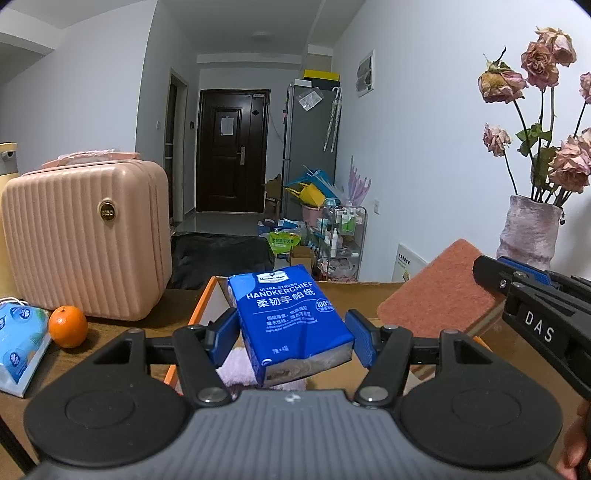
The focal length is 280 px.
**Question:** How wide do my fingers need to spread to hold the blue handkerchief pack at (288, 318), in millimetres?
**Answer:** The true width of the blue handkerchief pack at (288, 318) is 50 mm.

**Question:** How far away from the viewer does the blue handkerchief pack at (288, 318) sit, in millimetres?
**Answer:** In camera coordinates, the blue handkerchief pack at (288, 318) has a depth of 137 mm.

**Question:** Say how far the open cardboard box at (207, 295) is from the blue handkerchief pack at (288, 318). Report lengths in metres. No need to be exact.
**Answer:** Straight-line distance, the open cardboard box at (207, 295) to the blue handkerchief pack at (288, 318): 0.22 m.

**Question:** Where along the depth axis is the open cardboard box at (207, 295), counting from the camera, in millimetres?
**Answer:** From where the picture was taken, the open cardboard box at (207, 295) is about 330 mm away.

